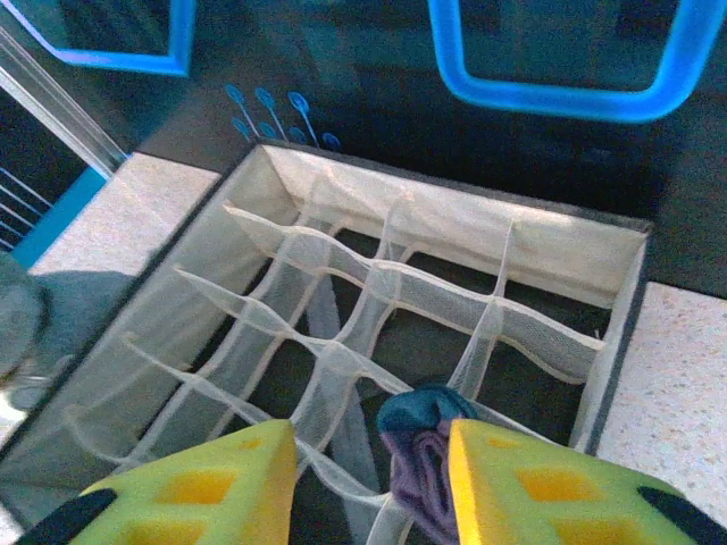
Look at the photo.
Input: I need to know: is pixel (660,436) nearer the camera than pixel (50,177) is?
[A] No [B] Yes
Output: B
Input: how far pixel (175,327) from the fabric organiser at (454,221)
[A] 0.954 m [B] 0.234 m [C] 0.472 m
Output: B
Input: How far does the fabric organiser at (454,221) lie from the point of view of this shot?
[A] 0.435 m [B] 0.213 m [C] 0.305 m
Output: C
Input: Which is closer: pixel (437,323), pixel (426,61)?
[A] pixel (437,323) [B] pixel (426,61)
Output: B
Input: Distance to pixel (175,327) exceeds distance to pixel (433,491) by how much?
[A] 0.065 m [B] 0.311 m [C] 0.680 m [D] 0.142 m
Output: D
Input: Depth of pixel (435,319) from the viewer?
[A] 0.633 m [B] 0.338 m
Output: B
